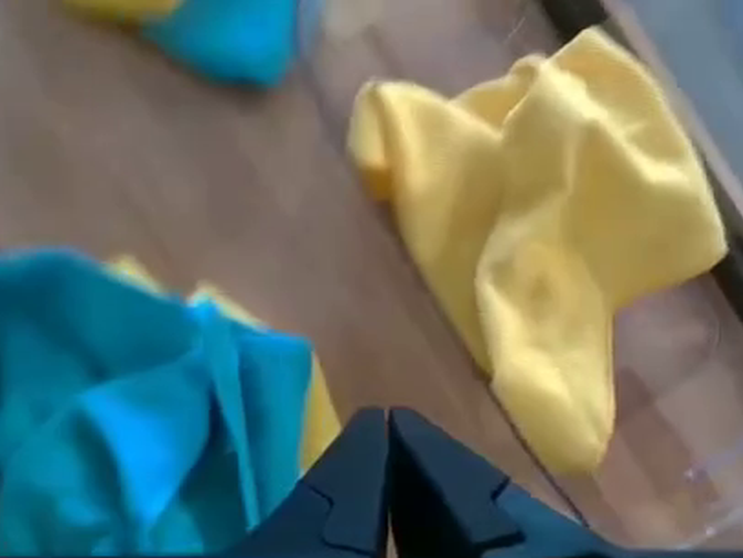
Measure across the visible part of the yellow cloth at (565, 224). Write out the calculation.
Physical size ≈ 13.5 cm
Edges: (440, 301), (690, 148)
Size in the image = √((690 - 440)² + (301 - 148)²) = 293 px
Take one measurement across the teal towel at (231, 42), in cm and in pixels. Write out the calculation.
Physical size ≈ 7.1 cm
Edges: (156, 42), (297, 42)
Size in the image = 297 - 156 = 141 px
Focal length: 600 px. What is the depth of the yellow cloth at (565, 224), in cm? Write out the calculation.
Depth = focal length · physical size / size in the image = 600 · 13.5 / 293 = 27.6 cm
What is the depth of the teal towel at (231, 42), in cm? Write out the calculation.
Depth = focal length · physical size / size in the image = 600 · 7.1 / 141 = 30.2 cm
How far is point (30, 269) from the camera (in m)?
0.248
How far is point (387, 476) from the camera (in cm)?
8.1
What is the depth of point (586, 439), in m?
0.271
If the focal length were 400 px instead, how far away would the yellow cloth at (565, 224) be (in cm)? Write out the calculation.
Depth = focal length · physical size / size in the image = 400 · 13.5 / 293 = 18.4 cm
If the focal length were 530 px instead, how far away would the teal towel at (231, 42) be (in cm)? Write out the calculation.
Depth = focal length · physical size / size in the image = 530 · 7.1 / 141 = 26.7 cm
